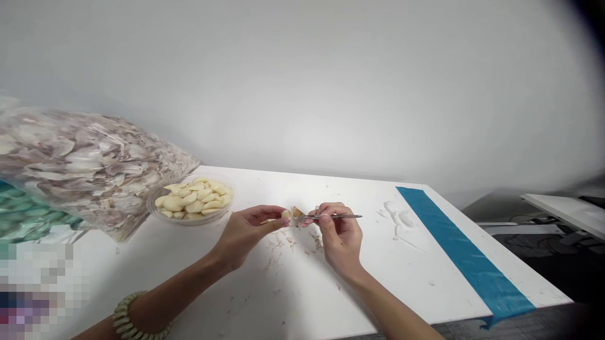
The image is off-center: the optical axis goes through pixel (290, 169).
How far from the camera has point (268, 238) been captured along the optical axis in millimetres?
287

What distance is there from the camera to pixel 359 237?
19.4 centimetres

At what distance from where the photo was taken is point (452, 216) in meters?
0.458

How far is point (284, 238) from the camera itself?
0.291 meters

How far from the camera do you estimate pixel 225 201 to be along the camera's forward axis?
0.878ft

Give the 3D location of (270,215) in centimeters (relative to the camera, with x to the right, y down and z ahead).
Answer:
(-3.3, 10.1, 24.9)

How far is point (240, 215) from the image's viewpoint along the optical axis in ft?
0.721

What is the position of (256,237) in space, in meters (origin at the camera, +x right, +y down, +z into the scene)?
(-0.044, 0.118, 0.194)

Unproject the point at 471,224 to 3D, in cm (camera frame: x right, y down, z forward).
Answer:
(54.0, 21.9, 44.3)

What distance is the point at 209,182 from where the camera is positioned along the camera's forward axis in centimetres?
30.6

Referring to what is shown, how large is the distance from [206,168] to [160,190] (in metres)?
0.157

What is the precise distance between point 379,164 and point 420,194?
39.9cm

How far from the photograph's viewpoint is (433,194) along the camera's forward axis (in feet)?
1.777

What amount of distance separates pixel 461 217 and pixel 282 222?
60.8cm

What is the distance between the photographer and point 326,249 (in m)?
0.192

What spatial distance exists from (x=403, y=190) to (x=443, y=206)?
135mm
